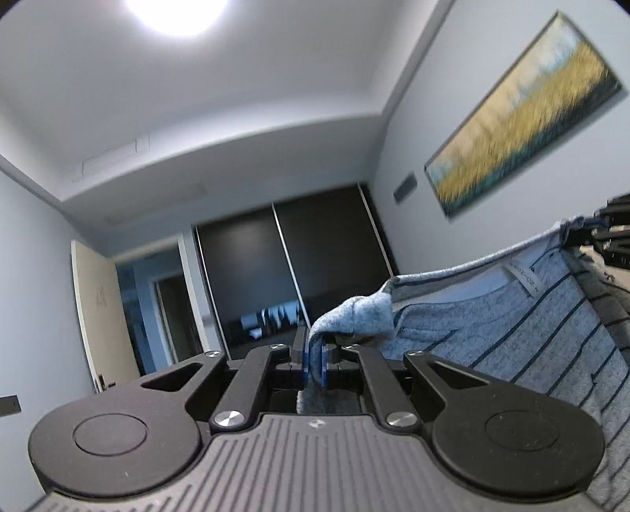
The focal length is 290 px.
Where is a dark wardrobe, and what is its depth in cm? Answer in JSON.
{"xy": [280, 264], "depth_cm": 274.2}
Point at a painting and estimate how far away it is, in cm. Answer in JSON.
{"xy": [504, 134], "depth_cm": 120.6}
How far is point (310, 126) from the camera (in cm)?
205.2
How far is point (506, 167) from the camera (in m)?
1.274
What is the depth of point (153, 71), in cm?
129.0
